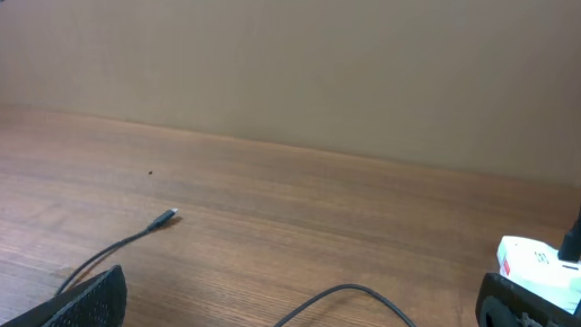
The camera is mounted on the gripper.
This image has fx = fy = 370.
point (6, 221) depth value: 16.9 inches.
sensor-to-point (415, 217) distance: 18.1 inches.
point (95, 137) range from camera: 26.3 inches.
